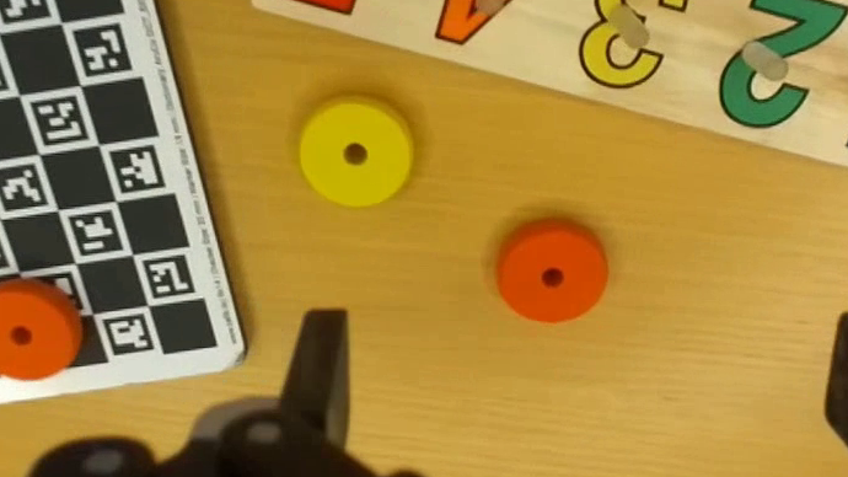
gripper aperture needed for the yellow disc at (355,143)? A rough figure will do. -> 0.04 metres or so.
0.022 metres: is the orange disc at (552,272) wider than that? True or false? -> true
